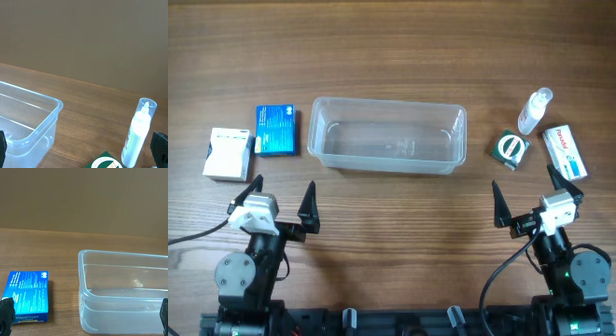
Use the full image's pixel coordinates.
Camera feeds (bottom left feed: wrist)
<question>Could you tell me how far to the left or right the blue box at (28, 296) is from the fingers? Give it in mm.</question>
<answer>left by 107 millimeters</answer>
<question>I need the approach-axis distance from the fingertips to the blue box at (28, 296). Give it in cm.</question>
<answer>13.8 centimeters</answer>
